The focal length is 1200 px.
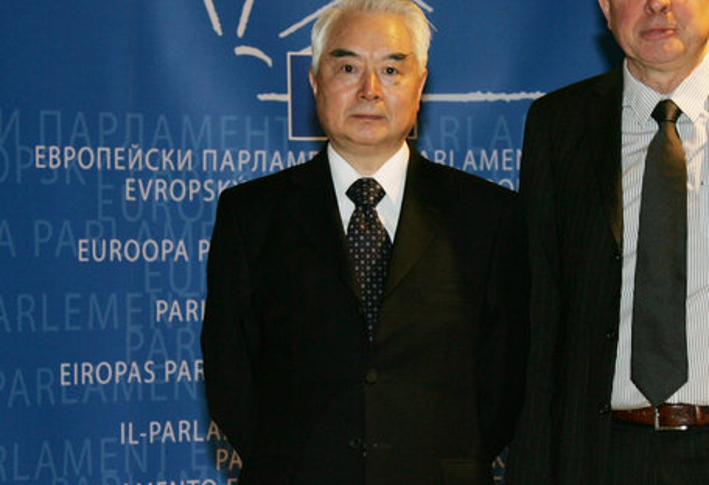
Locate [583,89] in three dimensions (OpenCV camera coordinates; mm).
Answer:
(451, -301, 2338)

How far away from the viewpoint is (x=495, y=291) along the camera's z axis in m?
2.29

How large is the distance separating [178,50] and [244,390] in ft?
4.38

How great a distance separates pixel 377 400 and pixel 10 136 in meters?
1.60

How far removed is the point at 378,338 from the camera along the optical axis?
2.17 metres

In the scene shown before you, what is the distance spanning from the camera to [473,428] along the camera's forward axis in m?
2.22

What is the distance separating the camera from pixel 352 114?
229cm

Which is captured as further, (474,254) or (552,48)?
(552,48)

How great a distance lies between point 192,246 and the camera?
11.2 ft

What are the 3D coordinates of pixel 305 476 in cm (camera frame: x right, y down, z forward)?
(-9, 42, 216)

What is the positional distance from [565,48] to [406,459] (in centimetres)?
167

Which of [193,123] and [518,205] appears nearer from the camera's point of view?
[518,205]

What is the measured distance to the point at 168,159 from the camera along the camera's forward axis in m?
3.41

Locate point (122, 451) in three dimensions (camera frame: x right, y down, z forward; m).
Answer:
(-0.64, 0.58, 3.35)

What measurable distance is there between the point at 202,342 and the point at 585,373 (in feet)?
2.57

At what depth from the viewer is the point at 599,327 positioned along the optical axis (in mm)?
2109

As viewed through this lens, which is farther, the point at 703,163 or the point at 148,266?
the point at 148,266

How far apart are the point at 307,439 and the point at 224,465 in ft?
4.27

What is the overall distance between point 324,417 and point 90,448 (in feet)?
4.49

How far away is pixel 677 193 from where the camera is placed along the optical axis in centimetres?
207

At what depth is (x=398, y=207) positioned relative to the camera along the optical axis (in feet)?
7.61
